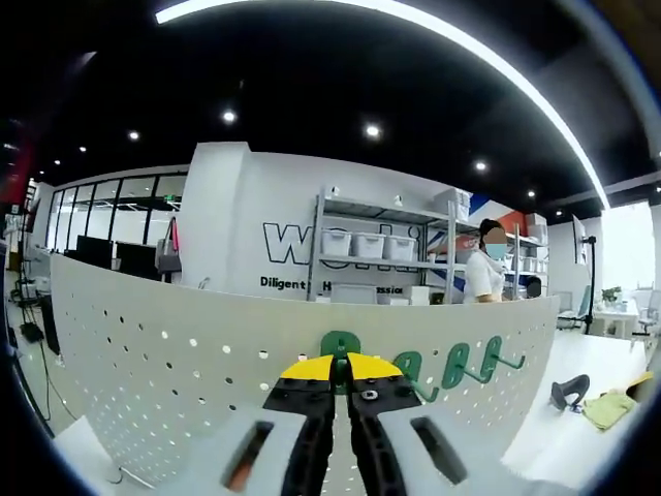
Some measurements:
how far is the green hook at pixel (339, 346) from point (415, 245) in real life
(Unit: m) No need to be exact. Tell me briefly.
approx 2.9 m
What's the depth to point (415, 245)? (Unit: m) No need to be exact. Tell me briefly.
Somewhere near 2.8 m.
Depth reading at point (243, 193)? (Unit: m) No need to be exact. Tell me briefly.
Approximately 2.5 m.
